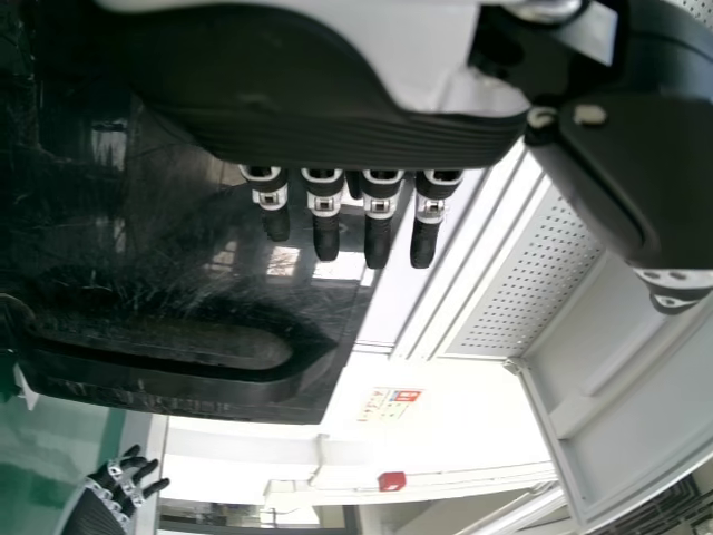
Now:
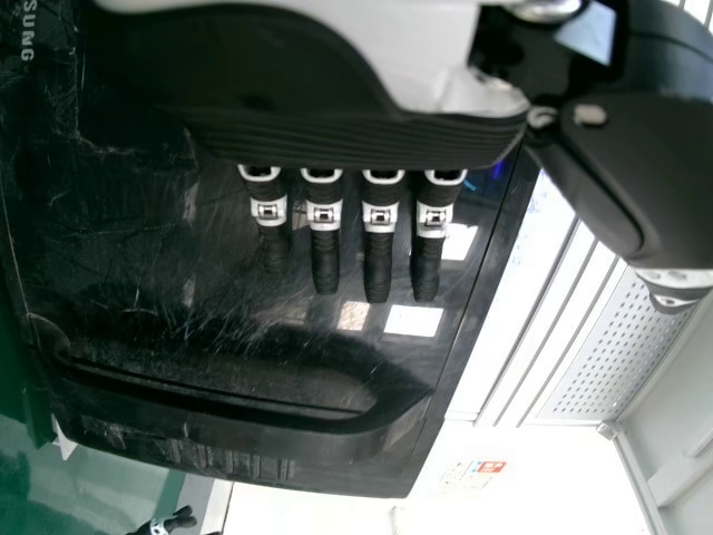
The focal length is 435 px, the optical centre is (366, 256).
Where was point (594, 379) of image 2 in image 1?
[499, 318]
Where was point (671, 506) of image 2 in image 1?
[571, 439]
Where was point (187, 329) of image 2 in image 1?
[136, 301]
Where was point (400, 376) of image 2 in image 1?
[310, 333]
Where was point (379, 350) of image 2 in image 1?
[292, 314]
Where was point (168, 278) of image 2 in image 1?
[120, 261]
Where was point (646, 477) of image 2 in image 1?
[548, 411]
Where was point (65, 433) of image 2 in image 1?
[30, 385]
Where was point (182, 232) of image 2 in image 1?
[131, 226]
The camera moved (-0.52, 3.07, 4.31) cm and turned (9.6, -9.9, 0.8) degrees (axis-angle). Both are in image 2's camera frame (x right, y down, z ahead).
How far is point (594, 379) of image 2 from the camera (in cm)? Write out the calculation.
Match in image 1: (499, 318)
Lens distortion: too large to triangulate
Depth by eye ≈ 66.4 cm
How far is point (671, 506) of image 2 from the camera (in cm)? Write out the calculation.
Match in image 1: (571, 439)
Lens distortion: too large to triangulate
Depth by eye ≈ 53.3 cm
